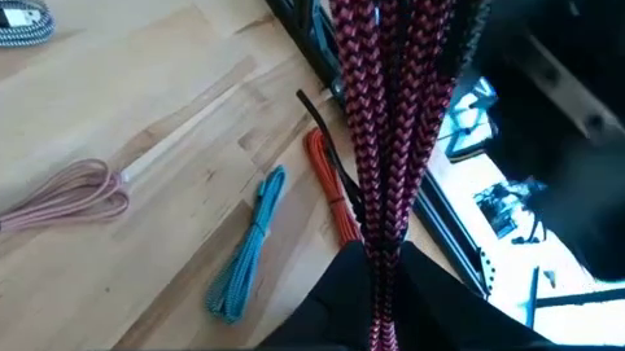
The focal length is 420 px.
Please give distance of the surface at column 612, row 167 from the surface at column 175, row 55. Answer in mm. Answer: 378
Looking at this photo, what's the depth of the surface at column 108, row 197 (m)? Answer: 0.324
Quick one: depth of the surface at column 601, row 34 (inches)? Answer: 5.1
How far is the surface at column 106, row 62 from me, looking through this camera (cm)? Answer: 35.8
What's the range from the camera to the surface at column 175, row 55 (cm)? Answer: 40.8
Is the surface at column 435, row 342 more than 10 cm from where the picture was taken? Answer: No.
